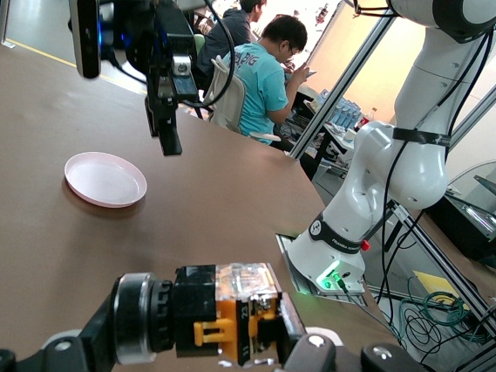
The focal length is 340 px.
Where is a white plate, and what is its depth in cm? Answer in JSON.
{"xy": [107, 181], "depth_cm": 81.8}
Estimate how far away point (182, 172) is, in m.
1.014
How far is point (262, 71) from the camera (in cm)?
190.8
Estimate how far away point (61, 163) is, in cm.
79.6
